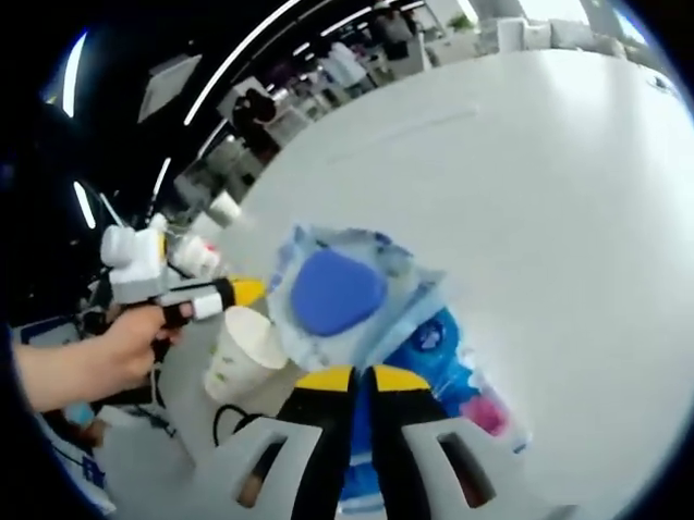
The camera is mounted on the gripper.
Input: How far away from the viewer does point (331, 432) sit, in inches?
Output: 2.2 in
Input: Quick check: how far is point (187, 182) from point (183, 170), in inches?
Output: 11.8 in
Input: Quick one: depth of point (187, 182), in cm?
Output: 389.3 cm
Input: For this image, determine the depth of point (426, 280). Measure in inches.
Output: 5.8 in
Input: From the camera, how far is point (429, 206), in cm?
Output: 20.6 cm
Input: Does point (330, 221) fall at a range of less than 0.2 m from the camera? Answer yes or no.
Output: no
